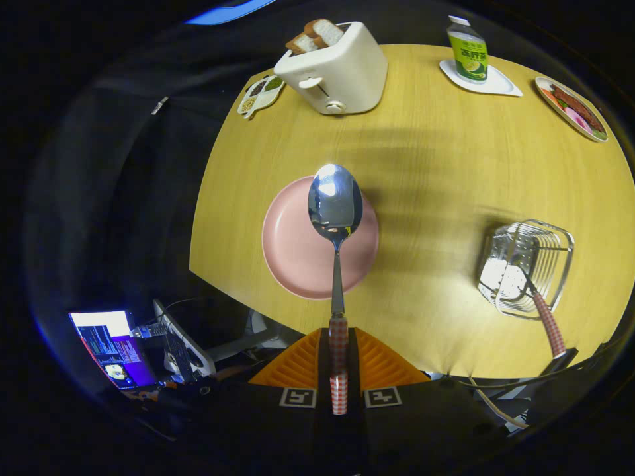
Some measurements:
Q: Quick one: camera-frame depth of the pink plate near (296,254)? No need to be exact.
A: ~38 cm.
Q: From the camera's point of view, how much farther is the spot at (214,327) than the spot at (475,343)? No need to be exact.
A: ~89 cm.
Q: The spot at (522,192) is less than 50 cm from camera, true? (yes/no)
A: Yes.
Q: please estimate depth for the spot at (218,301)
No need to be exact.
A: ~112 cm.
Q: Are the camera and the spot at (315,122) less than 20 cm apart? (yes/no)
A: No.
